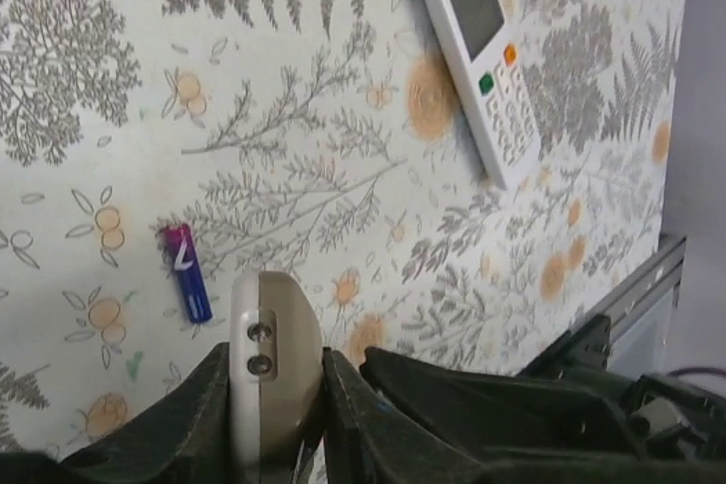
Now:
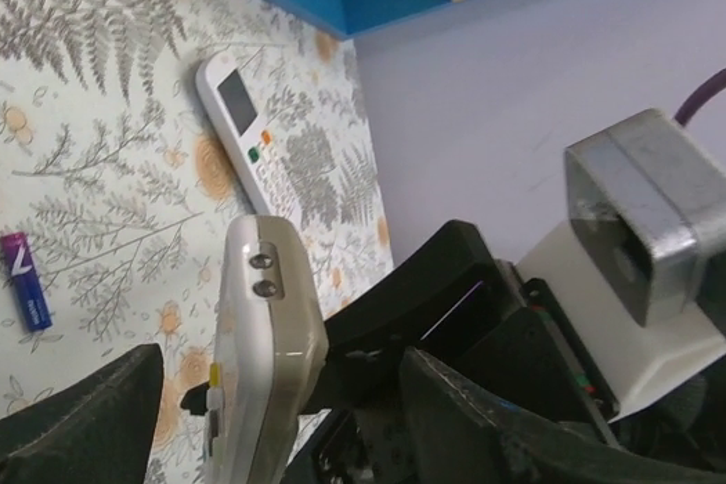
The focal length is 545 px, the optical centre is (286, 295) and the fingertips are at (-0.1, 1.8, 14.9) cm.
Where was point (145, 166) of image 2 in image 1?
[341, 114]
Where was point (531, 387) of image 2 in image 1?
out of view
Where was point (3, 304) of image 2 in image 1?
[166, 295]
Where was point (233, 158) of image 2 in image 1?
[458, 84]
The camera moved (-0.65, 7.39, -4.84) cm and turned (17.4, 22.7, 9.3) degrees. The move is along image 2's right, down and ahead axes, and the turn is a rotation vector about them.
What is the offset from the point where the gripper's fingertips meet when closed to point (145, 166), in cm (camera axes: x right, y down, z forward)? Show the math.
In image 1: (341, 114)
Lens distortion: small
Corrected for the turn = (341, 114) rotated by (-17.4, -22.7, -9.3) degrees = (105, 294)
Shift in y = 294 - 166 = 128 px
Pixels from centre = 294 - 295 = -1 px
Depth = (focal length × move down - pixels from centre × move ahead) / shift = (545 × 7.39 - (-1) × (-4.84)) / 128 = (4027.55 - 4.84) / 128 = 4022.71 / 128 = 31.4 cm
Right of the camera = (x - centre x) × depth / focal length = (145 - 286) × 31.4 / 545 = -8.1 cm
Down from the camera = (y - centre y) × depth / focal length = (166 - 295) × 31.4 / 545 = -7.4 cm
From the fingertips = (right, down, depth) - fingertips = (-8.1, -7.4, 31.4) - (-0.1, 1.8, 14.9) = (-8.0, -9.2, 16.5) cm
Is that point where the fingertips would close? no
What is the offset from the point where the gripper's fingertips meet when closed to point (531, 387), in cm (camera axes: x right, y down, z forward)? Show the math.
In image 1: out of view, so can't triangulate
Depth ≈ 16.0 cm
Right of the camera = (x - centre x) × depth / focal length = (531 - 286) × 16.0 / 545 = 7.2 cm
Down from the camera = (y - centre y) × depth / focal length = (387 - 295) × 16.0 / 545 = 2.7 cm
From the fingertips = (right, down, depth) - fingertips = (7.2, 2.7, 16.0) - (-0.1, 1.8, 14.9) = (7.3, 0.9, 1.1) cm
Is that point where the fingertips would close? no
